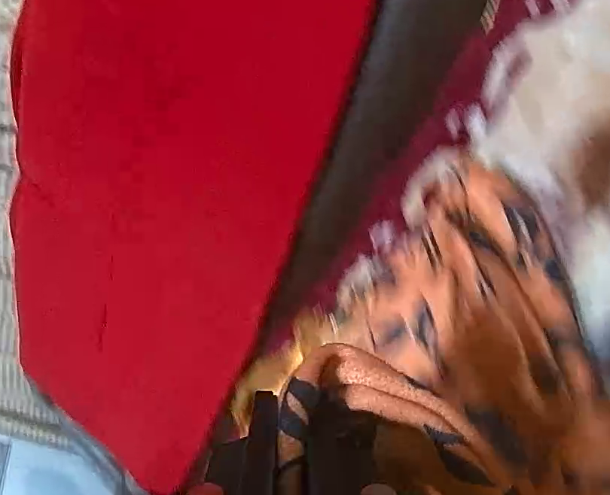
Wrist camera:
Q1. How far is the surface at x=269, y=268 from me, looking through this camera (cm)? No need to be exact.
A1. About 54cm.

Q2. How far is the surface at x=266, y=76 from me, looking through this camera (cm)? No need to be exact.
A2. About 44cm.

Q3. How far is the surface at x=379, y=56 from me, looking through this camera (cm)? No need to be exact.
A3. About 39cm.

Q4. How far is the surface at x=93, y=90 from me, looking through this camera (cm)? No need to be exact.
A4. About 56cm.

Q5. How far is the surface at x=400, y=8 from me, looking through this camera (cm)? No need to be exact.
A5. About 36cm.

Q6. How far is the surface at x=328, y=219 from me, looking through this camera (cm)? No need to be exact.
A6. About 48cm.

